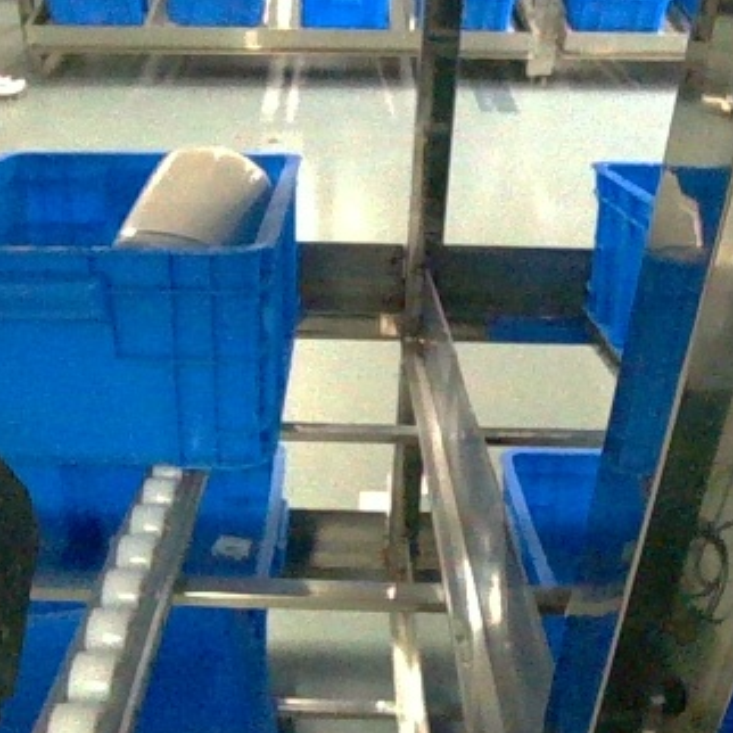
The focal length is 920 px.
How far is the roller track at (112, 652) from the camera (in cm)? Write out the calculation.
Physical size ≈ 4.5 cm
Endpoints: (75, 641), (151, 664)
Apparent size = √((151 - 75)² + (664 - 641)²) = 79 px
Distance = focal length · physical size / apparent size = 920 · 4.5 / 79 = 52.4 cm
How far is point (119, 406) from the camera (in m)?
0.639
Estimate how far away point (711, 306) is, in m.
0.198
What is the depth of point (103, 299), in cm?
60.8
